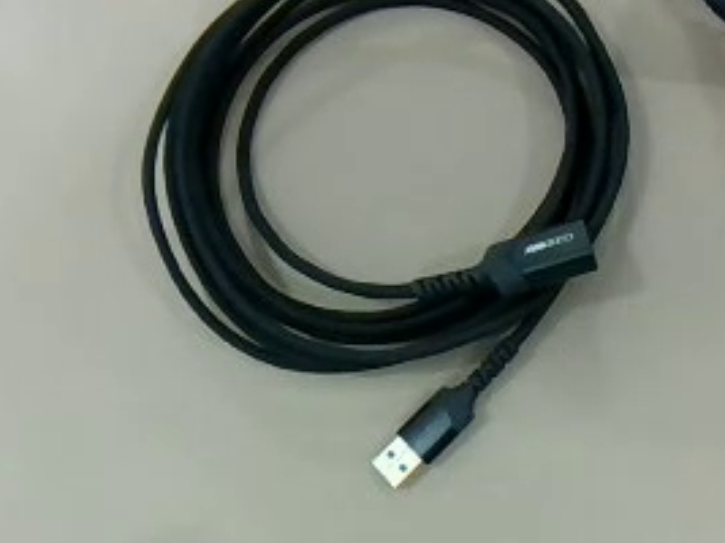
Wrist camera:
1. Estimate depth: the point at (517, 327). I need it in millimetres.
300 mm
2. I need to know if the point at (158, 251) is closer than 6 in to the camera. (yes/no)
No
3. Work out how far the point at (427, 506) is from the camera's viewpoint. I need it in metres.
0.30 m
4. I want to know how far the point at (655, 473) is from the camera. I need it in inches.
11 in
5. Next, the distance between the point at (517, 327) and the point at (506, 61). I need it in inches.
4 in
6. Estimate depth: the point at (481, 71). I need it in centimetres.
33 cm
